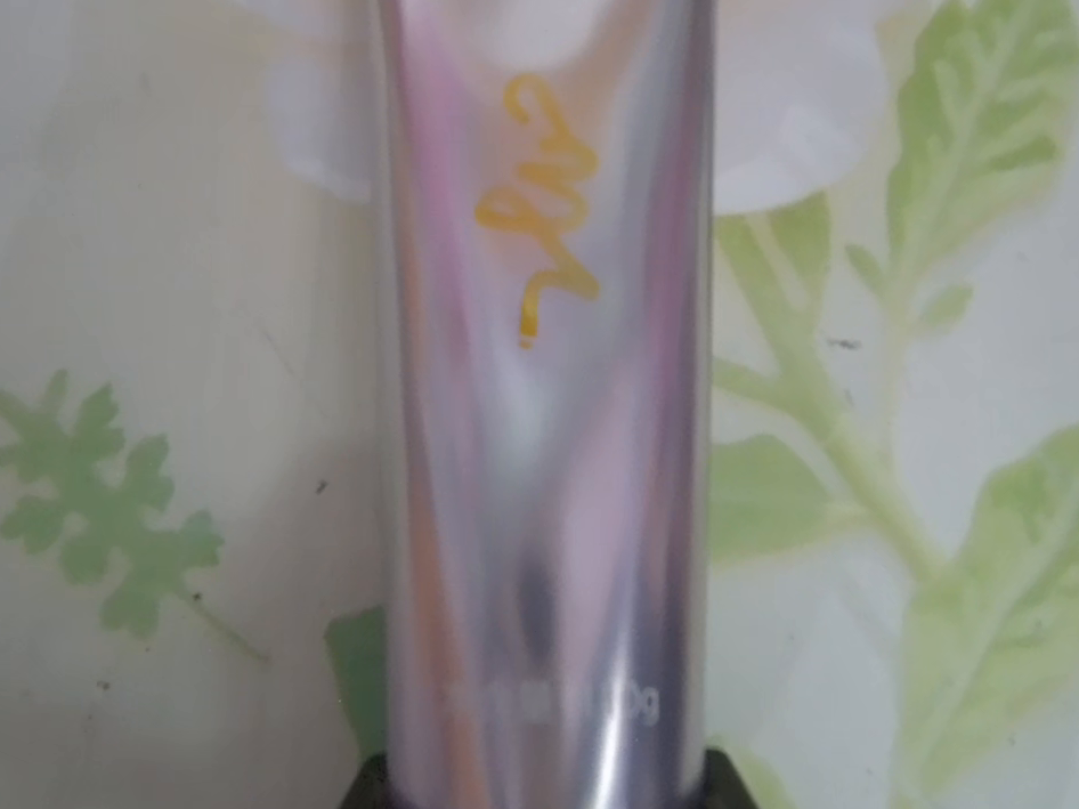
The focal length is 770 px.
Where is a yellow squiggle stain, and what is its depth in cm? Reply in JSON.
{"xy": [565, 164], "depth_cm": 9.1}
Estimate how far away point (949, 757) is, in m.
0.106
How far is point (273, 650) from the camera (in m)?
0.098
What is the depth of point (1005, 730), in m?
0.107
